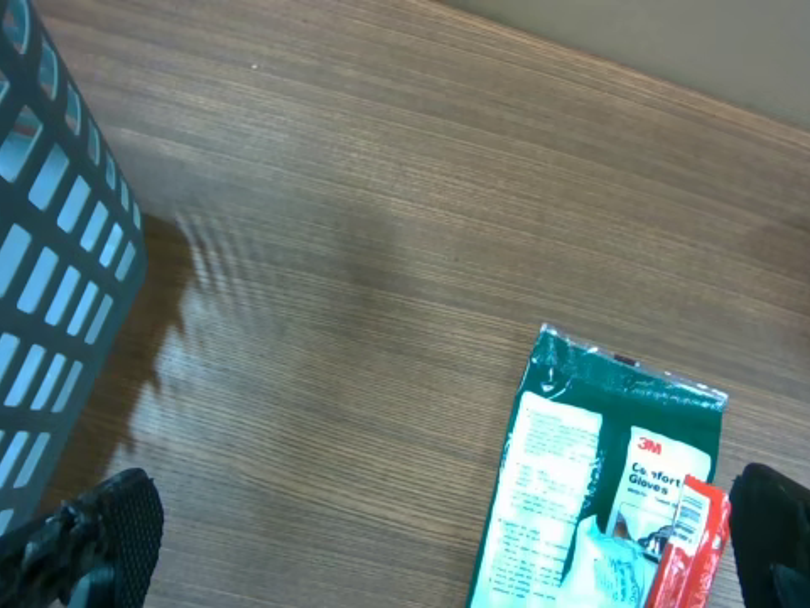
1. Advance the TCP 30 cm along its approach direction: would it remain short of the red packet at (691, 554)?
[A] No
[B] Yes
[A] No
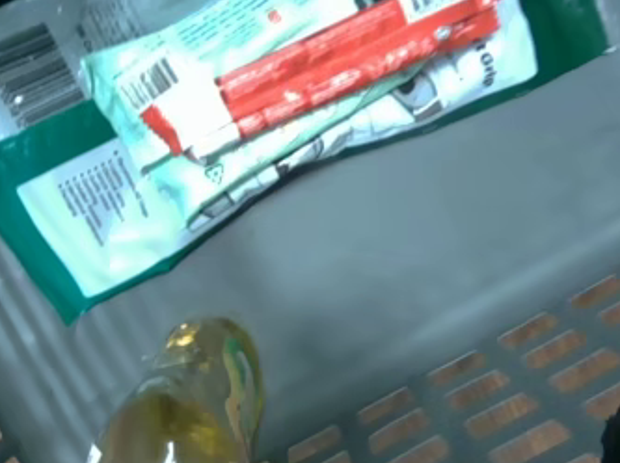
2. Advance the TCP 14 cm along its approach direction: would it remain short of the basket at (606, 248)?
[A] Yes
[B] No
[A] Yes
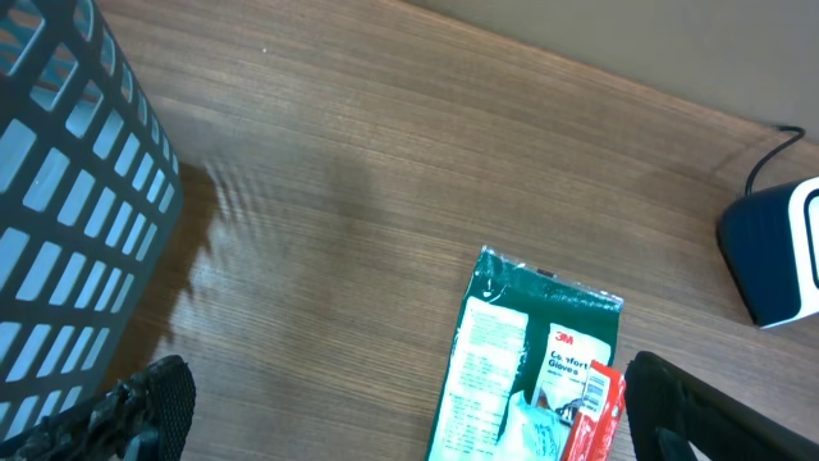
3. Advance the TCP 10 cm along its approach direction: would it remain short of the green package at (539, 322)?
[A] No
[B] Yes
[B] Yes
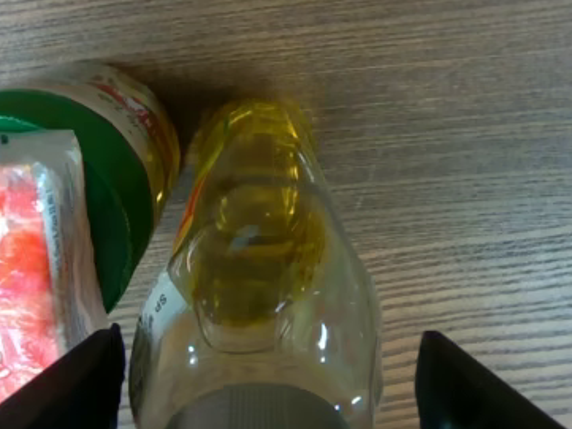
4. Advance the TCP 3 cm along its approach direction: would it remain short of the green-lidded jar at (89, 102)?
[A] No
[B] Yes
[B] Yes
